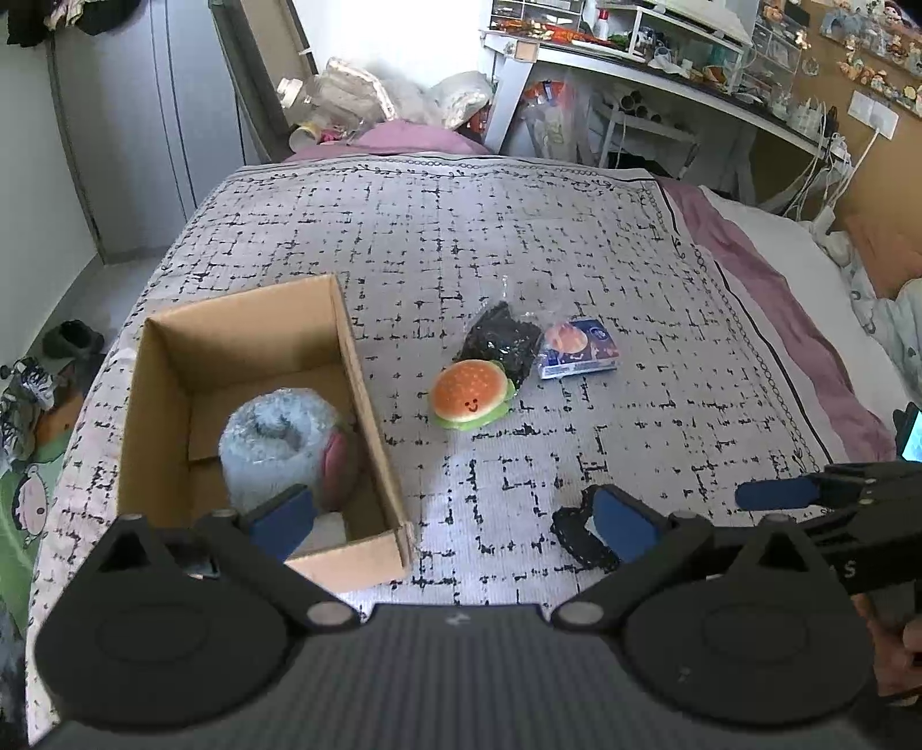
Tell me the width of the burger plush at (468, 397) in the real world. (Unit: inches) 2.4 in
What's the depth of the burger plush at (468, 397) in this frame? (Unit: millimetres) 301 mm
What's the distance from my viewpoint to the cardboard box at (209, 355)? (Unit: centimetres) 29.5 cm
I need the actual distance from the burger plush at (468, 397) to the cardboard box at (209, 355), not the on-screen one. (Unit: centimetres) 20.3 cm
